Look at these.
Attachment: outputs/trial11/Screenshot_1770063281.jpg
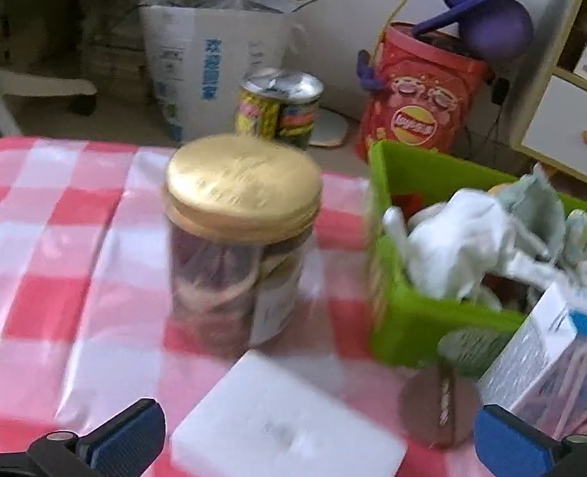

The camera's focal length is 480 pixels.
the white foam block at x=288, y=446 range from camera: 0.215 m
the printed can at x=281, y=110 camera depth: 0.295 m
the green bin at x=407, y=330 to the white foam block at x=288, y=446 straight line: 0.106 m
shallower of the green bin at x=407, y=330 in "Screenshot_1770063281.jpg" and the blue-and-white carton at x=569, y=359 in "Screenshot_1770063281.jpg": the blue-and-white carton
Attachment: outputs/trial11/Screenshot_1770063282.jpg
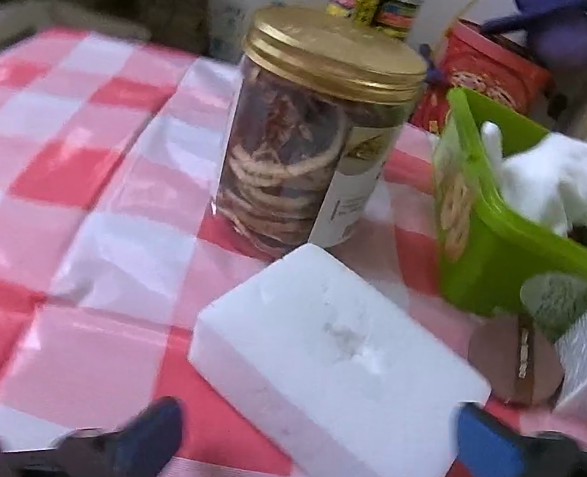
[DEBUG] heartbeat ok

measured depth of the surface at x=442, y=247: 0.282 m
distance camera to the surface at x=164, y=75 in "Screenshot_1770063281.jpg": 1.041 m
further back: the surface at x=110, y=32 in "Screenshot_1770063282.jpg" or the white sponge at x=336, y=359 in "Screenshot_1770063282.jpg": the surface at x=110, y=32 in "Screenshot_1770063282.jpg"
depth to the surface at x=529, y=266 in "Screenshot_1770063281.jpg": 0.283 m
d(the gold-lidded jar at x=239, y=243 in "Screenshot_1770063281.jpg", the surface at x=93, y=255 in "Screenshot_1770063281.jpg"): 0.158 m
